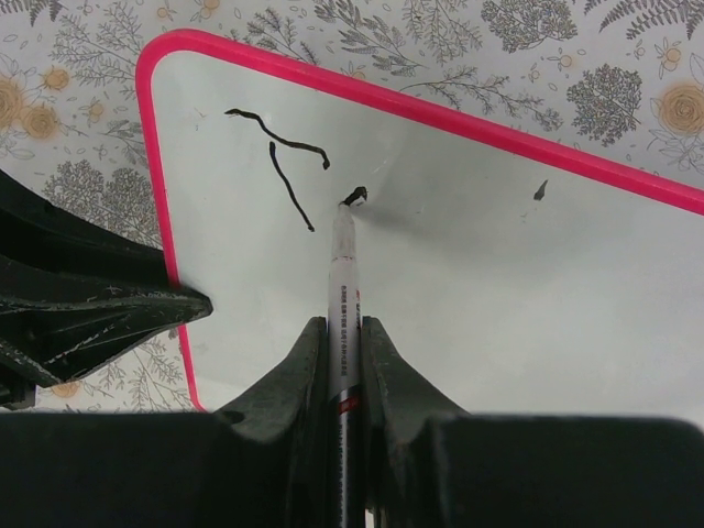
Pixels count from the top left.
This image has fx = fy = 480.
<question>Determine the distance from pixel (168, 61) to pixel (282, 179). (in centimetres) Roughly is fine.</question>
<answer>5 centimetres</answer>
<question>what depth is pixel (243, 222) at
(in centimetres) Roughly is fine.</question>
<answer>20 centimetres</answer>
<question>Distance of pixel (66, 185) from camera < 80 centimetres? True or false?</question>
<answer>true</answer>
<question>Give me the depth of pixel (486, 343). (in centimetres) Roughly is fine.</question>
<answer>21 centimetres</answer>
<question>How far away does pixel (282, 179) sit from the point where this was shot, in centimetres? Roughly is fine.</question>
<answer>18 centimetres</answer>
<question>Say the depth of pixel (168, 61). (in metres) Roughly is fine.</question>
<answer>0.16 metres</answer>
